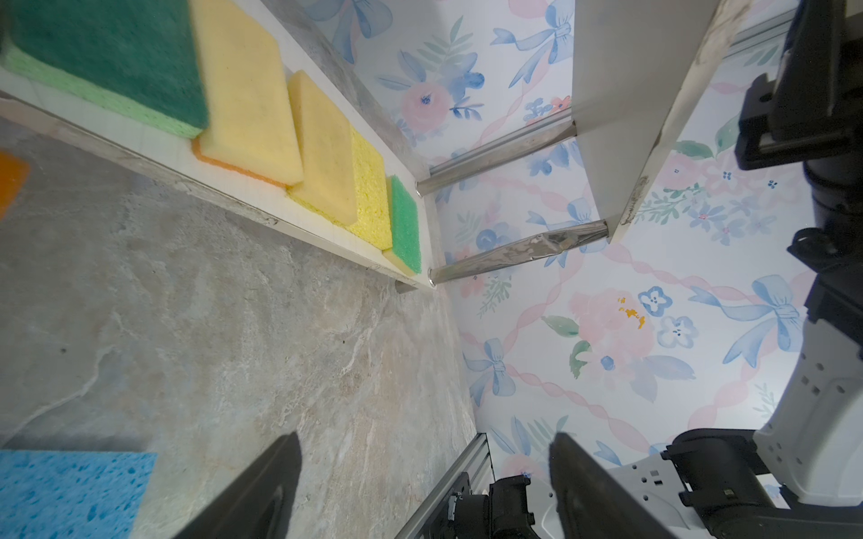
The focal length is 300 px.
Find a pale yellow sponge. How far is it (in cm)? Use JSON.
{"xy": [325, 192], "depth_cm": 26.1}
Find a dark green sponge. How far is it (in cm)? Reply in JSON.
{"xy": [112, 51], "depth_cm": 14.1}
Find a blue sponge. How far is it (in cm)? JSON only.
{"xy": [67, 492], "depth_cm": 14.2}
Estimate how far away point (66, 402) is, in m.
0.159
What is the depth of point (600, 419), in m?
0.703
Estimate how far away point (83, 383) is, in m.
0.166
